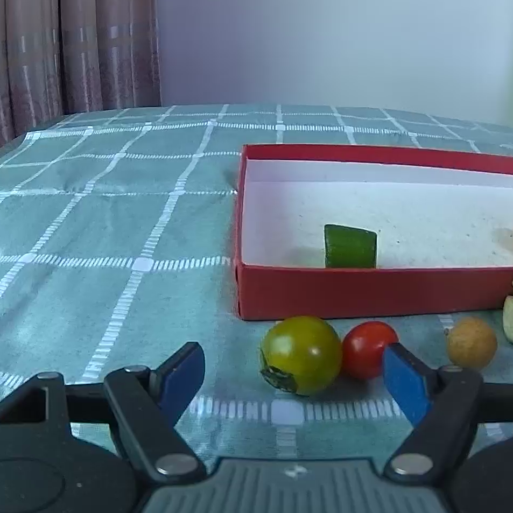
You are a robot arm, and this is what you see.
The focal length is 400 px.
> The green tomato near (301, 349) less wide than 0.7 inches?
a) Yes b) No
b)
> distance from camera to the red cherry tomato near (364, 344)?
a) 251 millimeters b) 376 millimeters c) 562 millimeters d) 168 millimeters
d)
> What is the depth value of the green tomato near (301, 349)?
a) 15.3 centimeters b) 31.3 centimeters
a)
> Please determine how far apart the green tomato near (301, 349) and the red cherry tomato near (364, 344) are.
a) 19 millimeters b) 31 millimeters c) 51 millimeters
b)
